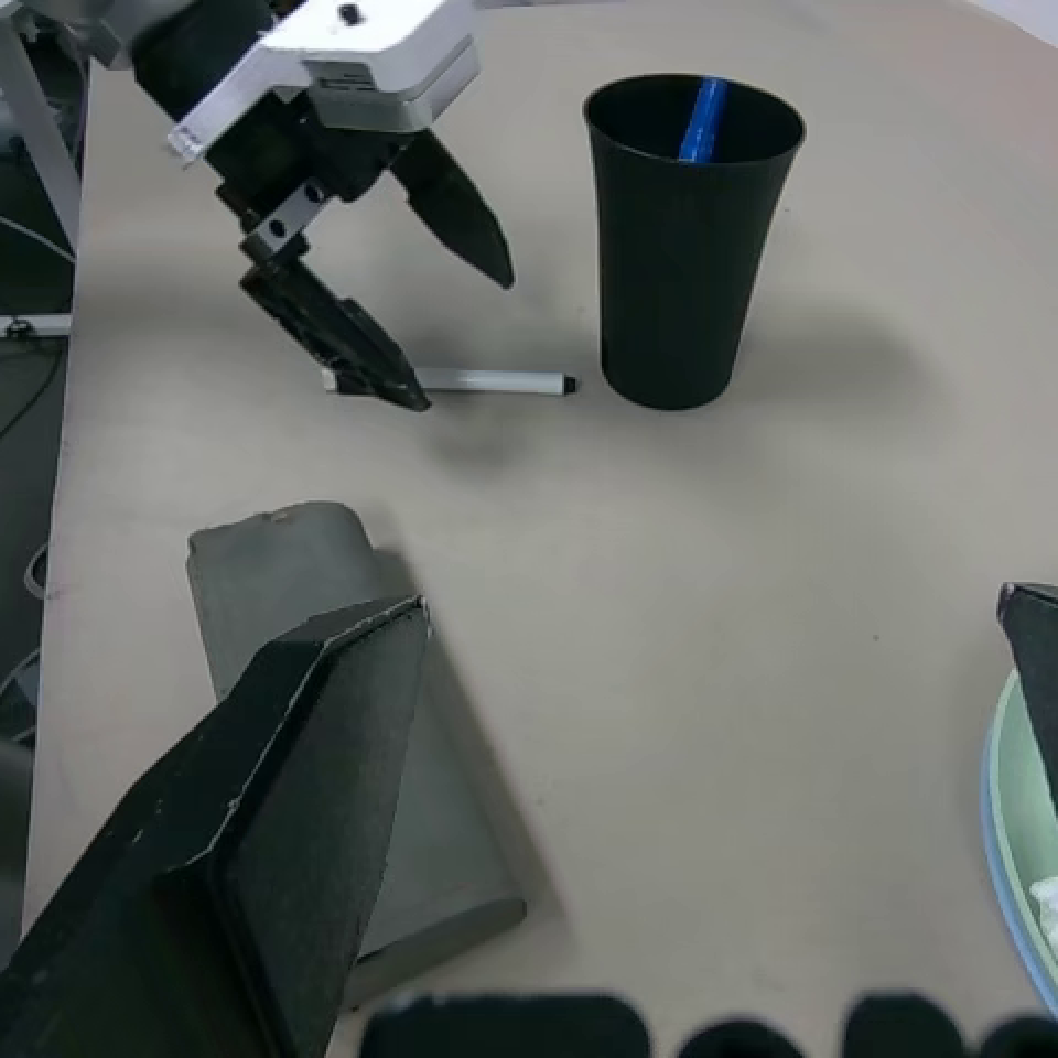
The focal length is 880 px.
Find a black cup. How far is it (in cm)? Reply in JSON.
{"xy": [691, 236], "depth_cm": 29.5}
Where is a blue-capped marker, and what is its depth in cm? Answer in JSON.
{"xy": [699, 117], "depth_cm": 32.4}
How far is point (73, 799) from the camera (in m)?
0.230
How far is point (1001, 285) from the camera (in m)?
0.435
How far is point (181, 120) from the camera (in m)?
0.258
